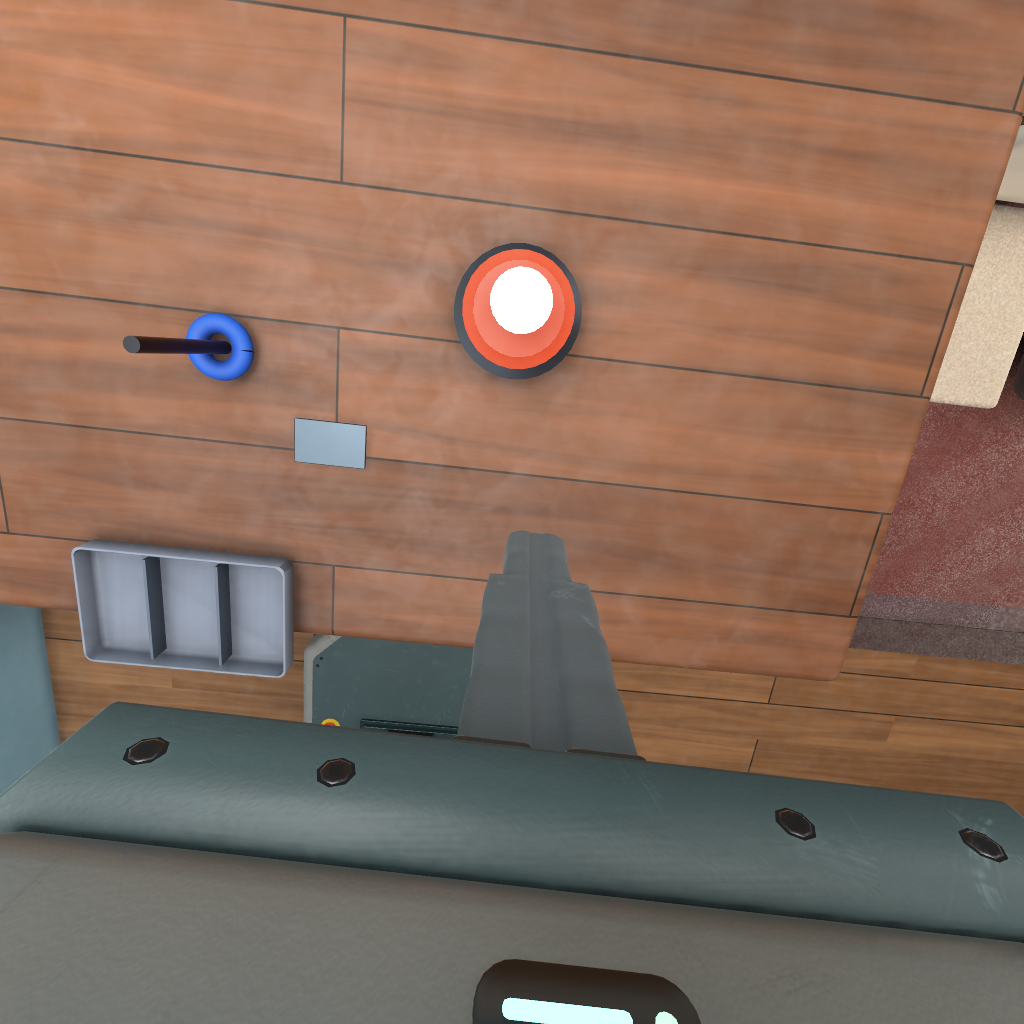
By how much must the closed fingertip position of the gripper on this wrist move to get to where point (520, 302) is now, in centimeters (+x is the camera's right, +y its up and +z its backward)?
(-0.2, 16.6, -16.2)

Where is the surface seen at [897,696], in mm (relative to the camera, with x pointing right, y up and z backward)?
(1178, -564, -1613)

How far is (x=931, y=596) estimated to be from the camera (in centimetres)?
149.1

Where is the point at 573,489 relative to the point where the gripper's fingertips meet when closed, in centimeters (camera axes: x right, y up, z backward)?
(5.5, 4.2, -33.2)

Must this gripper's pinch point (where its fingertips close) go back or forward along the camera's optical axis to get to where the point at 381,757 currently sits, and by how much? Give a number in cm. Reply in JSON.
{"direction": "back", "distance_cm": 13.7}

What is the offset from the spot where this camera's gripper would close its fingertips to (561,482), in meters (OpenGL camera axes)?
(0.042, 0.049, -0.330)

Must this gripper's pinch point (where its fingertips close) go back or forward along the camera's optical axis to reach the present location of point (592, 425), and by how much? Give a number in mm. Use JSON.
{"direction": "forward", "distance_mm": 314}

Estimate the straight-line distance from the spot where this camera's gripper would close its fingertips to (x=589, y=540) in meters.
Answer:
0.356

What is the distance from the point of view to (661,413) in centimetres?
51.9

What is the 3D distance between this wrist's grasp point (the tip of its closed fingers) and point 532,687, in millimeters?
101

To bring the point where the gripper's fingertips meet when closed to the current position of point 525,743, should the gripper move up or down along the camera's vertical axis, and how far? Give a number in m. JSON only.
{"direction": "down", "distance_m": 0.020}

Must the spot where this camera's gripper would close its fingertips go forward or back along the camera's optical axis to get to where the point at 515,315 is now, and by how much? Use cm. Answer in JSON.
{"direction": "forward", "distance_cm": 16.4}

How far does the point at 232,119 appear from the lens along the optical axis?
17.53 inches

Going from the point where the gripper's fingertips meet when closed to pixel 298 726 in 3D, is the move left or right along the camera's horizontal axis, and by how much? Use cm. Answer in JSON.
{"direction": "left", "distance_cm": 3.8}

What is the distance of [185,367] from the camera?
1.645 ft

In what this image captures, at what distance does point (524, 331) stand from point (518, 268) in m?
0.041

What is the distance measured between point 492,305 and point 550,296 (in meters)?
0.041

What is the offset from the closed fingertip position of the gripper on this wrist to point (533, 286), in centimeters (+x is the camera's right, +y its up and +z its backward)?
(0.7, 17.6, -15.9)

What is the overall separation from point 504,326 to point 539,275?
1.62 inches

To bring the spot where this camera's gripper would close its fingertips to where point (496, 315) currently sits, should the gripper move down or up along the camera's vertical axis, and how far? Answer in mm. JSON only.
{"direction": "up", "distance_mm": 158}
